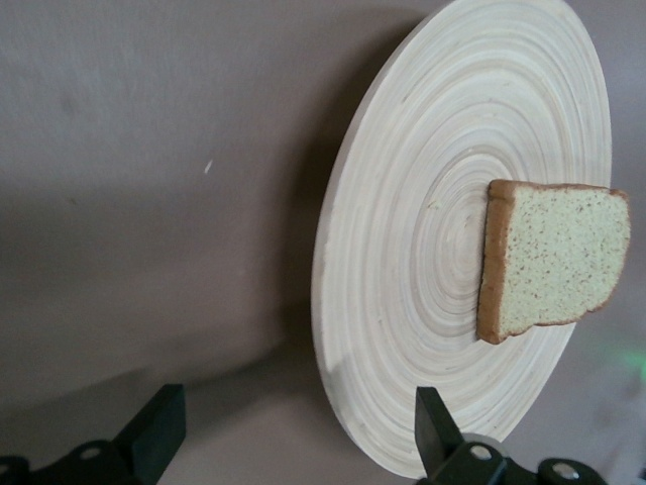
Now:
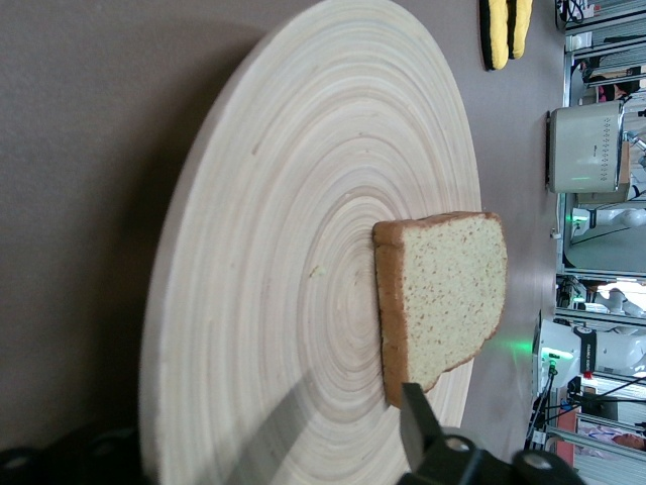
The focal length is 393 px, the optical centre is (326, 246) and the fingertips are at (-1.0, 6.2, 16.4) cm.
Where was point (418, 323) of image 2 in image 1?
[517, 272]
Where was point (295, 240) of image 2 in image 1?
[425, 174]
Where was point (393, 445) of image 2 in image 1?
[474, 372]
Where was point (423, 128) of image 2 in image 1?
[555, 100]
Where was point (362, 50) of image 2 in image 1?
[502, 27]
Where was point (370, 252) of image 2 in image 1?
[484, 203]
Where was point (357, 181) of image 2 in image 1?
[481, 139]
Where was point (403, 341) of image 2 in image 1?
[499, 283]
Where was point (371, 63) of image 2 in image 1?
[509, 38]
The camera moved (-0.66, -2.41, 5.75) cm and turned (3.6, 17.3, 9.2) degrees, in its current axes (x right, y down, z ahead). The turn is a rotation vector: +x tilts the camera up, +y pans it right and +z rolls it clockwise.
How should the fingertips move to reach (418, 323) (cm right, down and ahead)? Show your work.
In image 1: (517, 272)
Lens distortion: small
With the camera's turn undone = (517, 272) rotated by (-3.6, -17.3, -9.2) degrees = (390, 274)
Shift in y = 274 − 323 = -49 px
Pixels from centre = 274 − 246 = 28 px
Depth = (focal length × move down − pixels from centre × move ahead) / shift = (393 × (-2.41) − 28 × 5.75) / (-49) = (-947.13 − 161) / (-49) = -1108.13 / (-49) = 22.6 cm
Right of the camera = (x − centre x) × depth / focal length = (418 − 326) × 22.6 / 393 = 5.3 cm
Down from the camera = (y − centre y) × depth / focal length = (323 − 246) × 22.6 / 393 = 4.4 cm
Offset = (right, down, depth) − fingertips = (5.3, 4.4, 22.6) − (-1.0, 6.2, 16.4) = (6.3, -1.8, 6.2) cm
Would the fingertips close on that exact spot? no
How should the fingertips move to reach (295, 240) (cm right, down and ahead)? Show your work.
In image 1: (425, 174)
Lens distortion: small
With the camera's turn undone = (425, 174) rotated by (-3.6, -17.3, -9.2) degrees = (294, 196)
Shift in y = 196 − 240 = -44 px
Pixels from centre = 196 − 246 = -50 px
Depth = (focal length × move down − pixels from centre × move ahead) / shift = (393 × (-2.41) − (-50) × 5.75) / (-44) = (-947.13 − (-287.5)) / (-44) = -659.63 / (-44) = 15.0 cm
Right of the camera = (x − centre x) × depth / focal length = (295 − 326) × 15.0 / 393 = -1.2 cm
Down from the camera = (y − centre y) × depth / focal length = (240 − 246) × 15.0 / 393 = -0.2 cm
Offset = (right, down, depth) − fingertips = (-1.2, -0.2, 15.0) − (-1.0, 6.2, 16.4) = (-0.2, -6.4, -1.4) cm
Would the fingertips close on that exact spot? no
